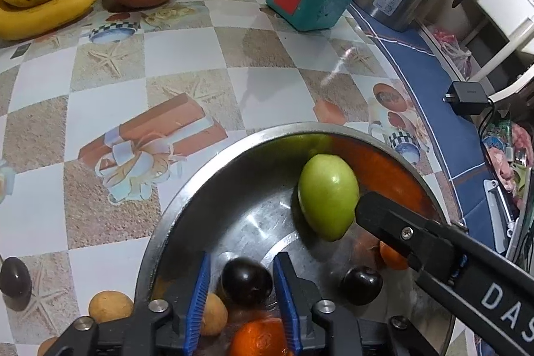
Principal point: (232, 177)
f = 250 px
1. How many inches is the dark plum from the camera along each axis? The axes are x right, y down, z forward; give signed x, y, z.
0.2, 1.8, 4.9
